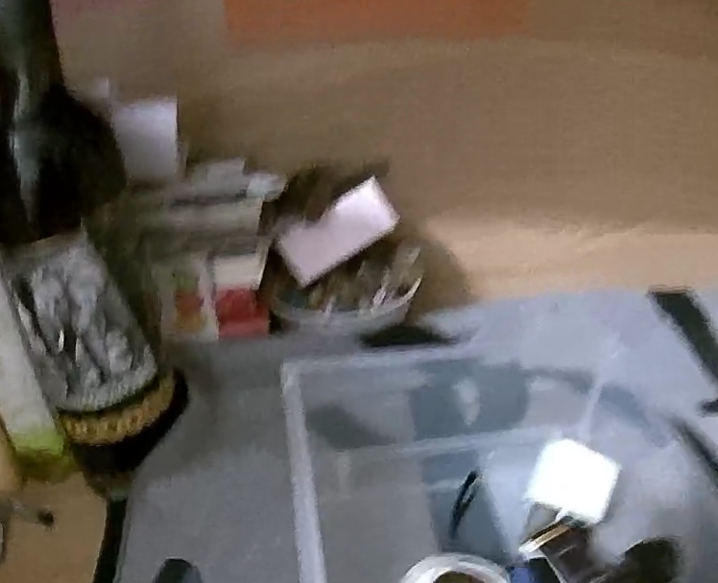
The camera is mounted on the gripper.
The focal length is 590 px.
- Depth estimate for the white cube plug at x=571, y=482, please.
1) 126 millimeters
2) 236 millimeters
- 2
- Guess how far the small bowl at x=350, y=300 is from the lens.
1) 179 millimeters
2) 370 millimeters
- 2
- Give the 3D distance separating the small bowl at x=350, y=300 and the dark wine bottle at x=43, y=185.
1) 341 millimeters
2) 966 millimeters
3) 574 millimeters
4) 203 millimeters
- 4
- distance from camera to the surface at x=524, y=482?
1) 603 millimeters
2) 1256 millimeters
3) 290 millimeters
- 3
